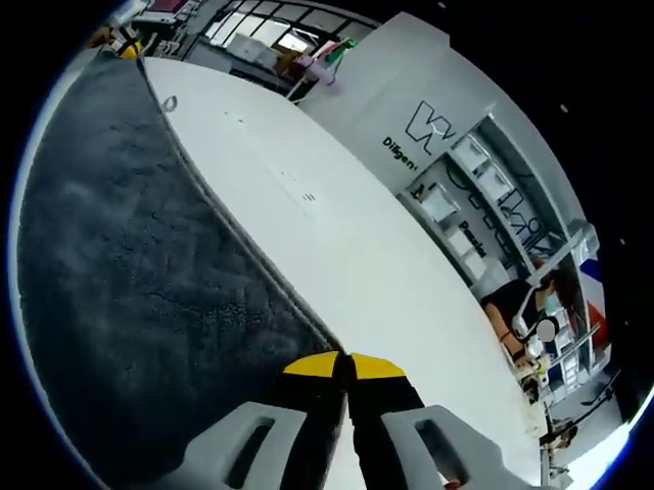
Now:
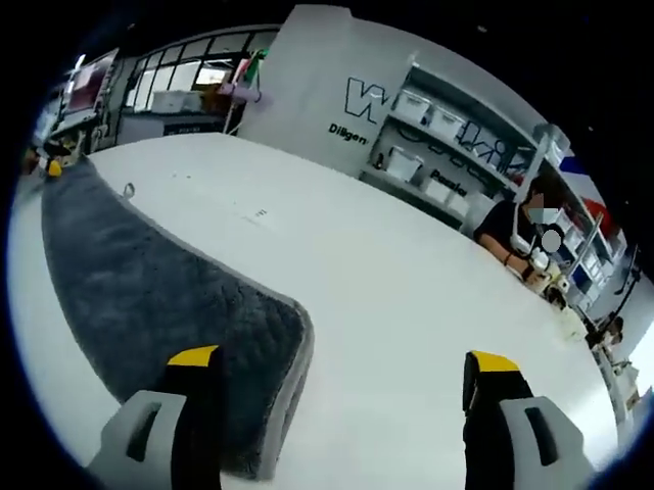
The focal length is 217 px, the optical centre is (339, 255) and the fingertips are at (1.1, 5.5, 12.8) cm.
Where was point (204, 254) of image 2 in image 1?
[234, 225]
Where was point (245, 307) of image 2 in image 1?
[273, 331]
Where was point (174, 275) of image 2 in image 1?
[177, 235]
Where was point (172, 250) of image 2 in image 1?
[188, 196]
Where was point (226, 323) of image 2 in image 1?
[236, 346]
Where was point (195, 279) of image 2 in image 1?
[210, 256]
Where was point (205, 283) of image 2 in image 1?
[223, 270]
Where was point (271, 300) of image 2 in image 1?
[310, 331]
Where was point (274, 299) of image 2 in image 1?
[313, 330]
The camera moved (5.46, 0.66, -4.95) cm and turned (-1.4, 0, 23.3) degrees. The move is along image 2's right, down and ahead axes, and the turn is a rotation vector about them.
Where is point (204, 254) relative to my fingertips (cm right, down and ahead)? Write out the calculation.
Match in image 1: (234, 225)
Lens distortion: too large to triangulate
Depth by eye ≈ 19.5 cm
Right of the camera ≈ -14.0 cm
Down from the camera ≈ -0.1 cm
From the fingertips = (right, down, depth) − fingertips = (-14.0, -0.1, 19.5) − (1.1, 5.5, 12.8) = (-15.1, -5.6, 6.7) cm
Between the fingers? no
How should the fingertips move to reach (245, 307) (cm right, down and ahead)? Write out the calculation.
Match in image 1: (273, 331)
Lens distortion: too large to triangulate
Depth by eye ≈ 16.0 cm
Right of the camera ≈ -7.5 cm
Down from the camera ≈ 4.3 cm
From the fingertips = (right, down, depth) − fingertips = (-7.5, 4.3, 16.0) − (1.1, 5.5, 12.8) = (-8.6, -1.2, 3.2) cm
Between the fingers? no
